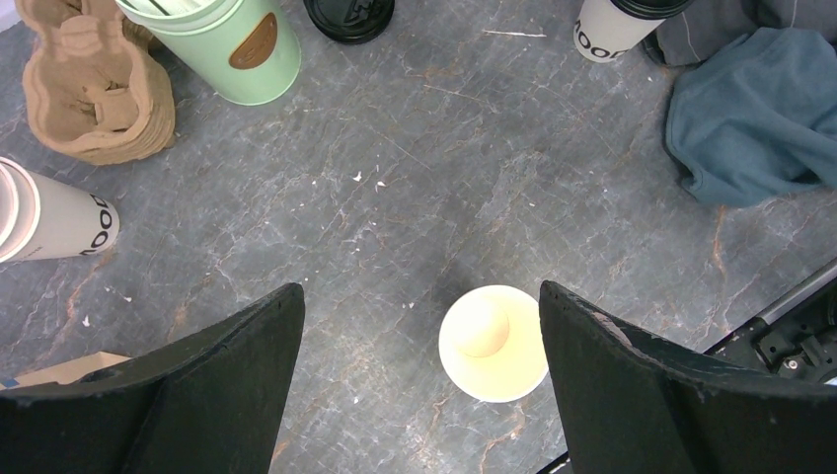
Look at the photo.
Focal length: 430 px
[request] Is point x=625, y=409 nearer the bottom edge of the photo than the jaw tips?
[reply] yep
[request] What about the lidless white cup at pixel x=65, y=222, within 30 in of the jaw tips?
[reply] yep
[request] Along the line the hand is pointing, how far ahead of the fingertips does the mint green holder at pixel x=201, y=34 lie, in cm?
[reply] 25 cm
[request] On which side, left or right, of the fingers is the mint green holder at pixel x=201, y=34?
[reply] left
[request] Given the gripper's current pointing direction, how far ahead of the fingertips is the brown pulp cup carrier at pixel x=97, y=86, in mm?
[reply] 293 mm
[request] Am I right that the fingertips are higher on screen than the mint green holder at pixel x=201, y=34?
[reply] nope
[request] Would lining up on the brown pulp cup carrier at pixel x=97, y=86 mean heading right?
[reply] nope
